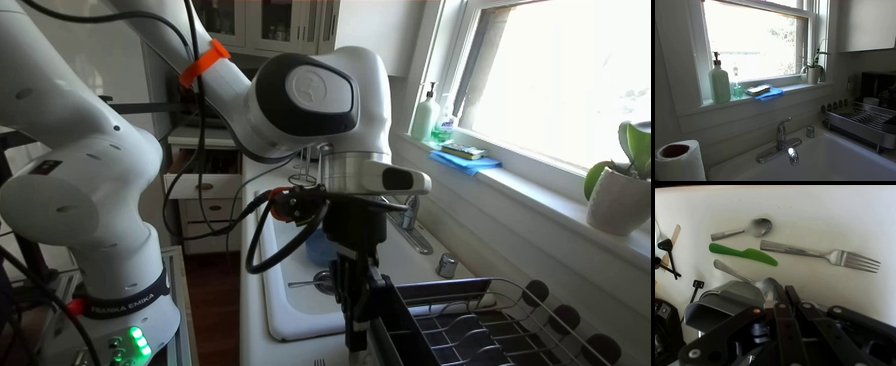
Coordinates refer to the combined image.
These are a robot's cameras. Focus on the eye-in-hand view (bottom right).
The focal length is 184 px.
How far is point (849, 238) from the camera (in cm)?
29.4
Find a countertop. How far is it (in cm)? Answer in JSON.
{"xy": [815, 218], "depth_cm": 31.2}
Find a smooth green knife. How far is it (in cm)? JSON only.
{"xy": [743, 254], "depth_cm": 39.8}
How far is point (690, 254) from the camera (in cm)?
48.1
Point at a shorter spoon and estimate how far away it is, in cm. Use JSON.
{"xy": [727, 234], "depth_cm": 40.5}
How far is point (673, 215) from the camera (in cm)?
47.7
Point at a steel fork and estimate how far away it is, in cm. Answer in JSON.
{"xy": [795, 252], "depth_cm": 33.9}
